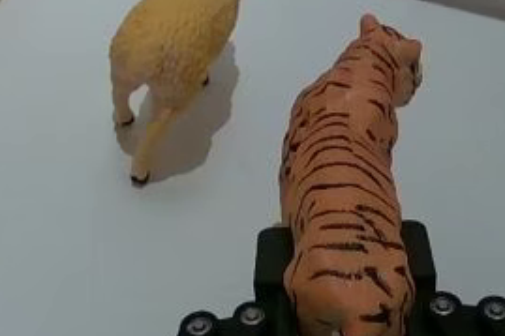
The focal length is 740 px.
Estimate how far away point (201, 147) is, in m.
0.257
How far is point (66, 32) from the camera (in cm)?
28.0
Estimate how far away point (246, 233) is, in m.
0.235
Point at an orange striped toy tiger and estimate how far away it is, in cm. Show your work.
Position in the image: (346, 179)
Edges: (281, 206), (401, 210)
Size in the image = √((401 − 281)² + (210 − 206)²) = 120 px
Real size ≈ 2.6 cm
Depth = focal length × real size / size in the image = 740 × 2.6 / 120 = 16.0 cm
